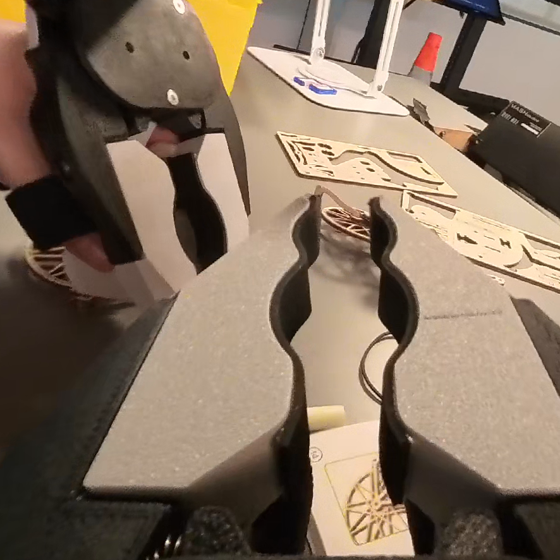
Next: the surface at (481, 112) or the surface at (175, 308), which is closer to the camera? The surface at (175, 308) is closer.
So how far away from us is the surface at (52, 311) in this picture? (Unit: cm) Roughly 24.2 centimetres from the viewpoint.
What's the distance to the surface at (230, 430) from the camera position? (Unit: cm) 7.5 centimetres from the camera.
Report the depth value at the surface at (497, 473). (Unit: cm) I'd say 6.4 centimetres.
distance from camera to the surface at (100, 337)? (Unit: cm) Approximately 23.5 centimetres.
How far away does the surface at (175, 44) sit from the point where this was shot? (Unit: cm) Maybe 20.2 centimetres.
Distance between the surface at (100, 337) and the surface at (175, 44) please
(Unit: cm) Straight line: 12.7 centimetres.
